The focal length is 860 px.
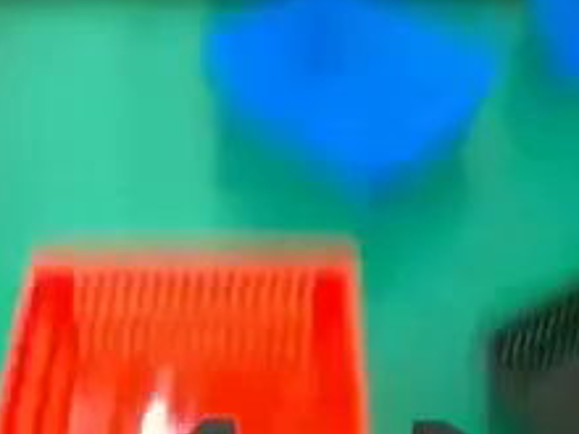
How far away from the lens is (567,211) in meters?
0.51

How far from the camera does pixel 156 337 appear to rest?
42.2cm

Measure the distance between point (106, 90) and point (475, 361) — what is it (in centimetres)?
31.6

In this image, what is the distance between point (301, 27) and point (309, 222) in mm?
141

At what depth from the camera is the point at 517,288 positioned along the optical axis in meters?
0.47

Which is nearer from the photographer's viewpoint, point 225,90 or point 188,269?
point 188,269

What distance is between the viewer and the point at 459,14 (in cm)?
66.2

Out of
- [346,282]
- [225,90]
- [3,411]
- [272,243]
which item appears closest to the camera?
[3,411]

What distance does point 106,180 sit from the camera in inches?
20.80

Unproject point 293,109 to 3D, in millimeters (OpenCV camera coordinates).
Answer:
(1, -63, 519)

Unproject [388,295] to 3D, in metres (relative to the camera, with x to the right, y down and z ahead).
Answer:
(0.053, 0.044, 0.465)

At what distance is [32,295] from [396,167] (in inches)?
8.71

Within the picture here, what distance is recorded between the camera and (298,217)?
50.7 centimetres

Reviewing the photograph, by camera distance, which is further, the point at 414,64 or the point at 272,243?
the point at 414,64

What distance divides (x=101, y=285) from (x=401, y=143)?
0.619 feet

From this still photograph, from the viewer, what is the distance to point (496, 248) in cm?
49.0

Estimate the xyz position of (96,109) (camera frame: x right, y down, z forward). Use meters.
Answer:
(-0.131, -0.072, 0.579)

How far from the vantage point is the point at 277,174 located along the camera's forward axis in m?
0.53

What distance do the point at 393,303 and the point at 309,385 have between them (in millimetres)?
75

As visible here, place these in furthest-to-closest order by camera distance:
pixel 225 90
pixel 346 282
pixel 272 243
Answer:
pixel 225 90 → pixel 272 243 → pixel 346 282

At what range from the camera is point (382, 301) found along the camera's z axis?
0.46m

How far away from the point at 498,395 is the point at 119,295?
18.6 centimetres

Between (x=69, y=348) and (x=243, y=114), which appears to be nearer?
(x=69, y=348)
